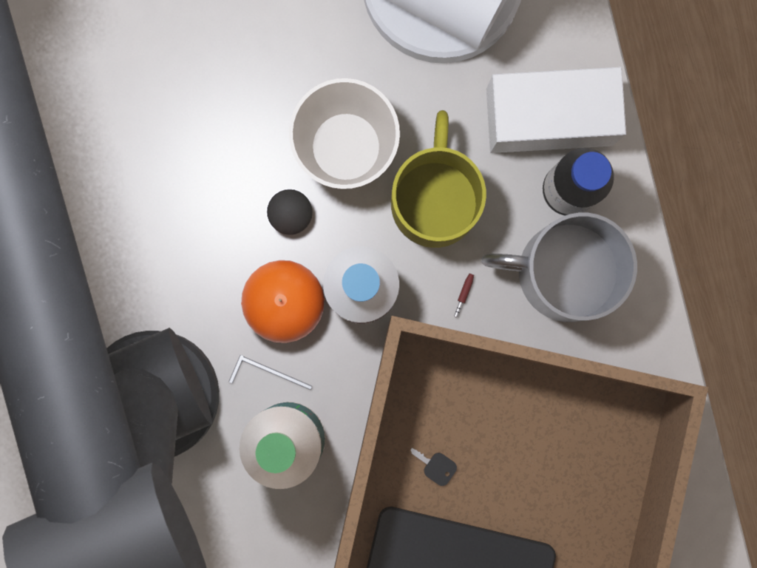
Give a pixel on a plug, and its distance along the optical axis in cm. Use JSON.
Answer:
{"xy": [464, 293], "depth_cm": 137.3}

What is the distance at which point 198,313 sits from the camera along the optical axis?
1378 mm

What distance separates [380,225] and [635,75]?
0.985m

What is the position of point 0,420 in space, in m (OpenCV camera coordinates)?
(-0.331, 0.119, 1.374)

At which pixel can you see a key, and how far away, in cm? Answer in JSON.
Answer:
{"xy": [437, 467], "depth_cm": 136.8}

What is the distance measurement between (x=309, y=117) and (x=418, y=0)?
0.468ft

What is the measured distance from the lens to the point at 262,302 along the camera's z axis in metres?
1.316

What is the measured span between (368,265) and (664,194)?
110.1 centimetres

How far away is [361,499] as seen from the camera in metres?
1.253

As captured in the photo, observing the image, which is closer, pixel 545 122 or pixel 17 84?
pixel 17 84

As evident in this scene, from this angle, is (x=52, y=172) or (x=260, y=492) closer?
(x=52, y=172)

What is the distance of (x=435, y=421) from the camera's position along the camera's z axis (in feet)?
4.503

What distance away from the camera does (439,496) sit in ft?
4.494

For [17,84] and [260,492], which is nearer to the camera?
[17,84]

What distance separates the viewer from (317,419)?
133.4 centimetres

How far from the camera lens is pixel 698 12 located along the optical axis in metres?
2.265

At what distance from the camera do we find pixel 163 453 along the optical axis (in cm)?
106.4

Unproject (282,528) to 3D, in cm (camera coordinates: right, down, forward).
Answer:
(-8.4, 21.3, 137.1)

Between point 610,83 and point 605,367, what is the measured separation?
0.240m
